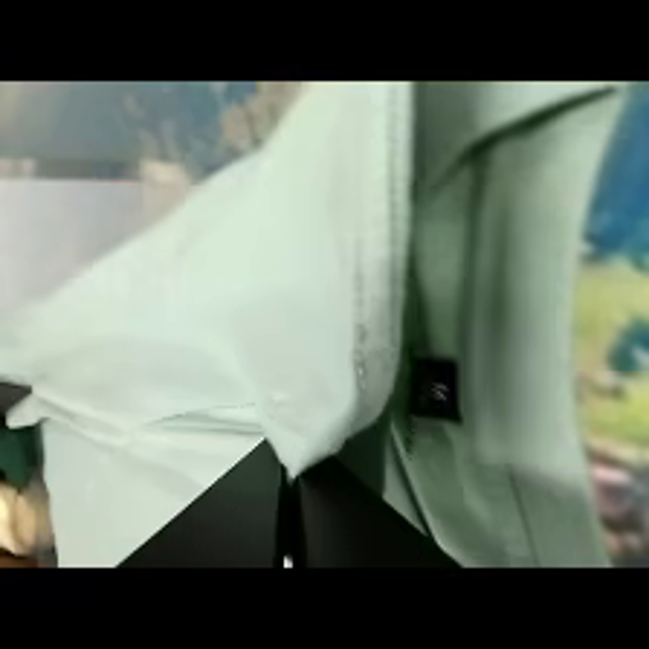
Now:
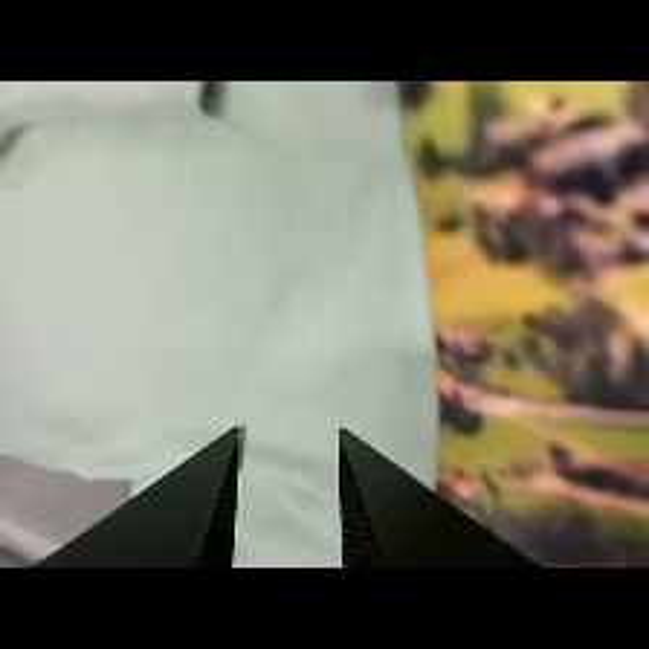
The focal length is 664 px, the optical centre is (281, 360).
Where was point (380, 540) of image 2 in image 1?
on the gripper
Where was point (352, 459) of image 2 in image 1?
on the gripper
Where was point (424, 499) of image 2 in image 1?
on the gripper
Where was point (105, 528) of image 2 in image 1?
on the gripper
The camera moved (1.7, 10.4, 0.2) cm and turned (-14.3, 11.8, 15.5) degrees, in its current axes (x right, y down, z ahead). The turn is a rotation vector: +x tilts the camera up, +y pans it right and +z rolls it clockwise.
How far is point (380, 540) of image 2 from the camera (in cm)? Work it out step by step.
Match in image 1: it moves with the camera, so can't triangulate
Depth ≈ 11.9 cm
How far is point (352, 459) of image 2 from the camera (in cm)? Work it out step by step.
Match in image 1: it moves with the camera, so can't triangulate
Depth ≈ 14.5 cm
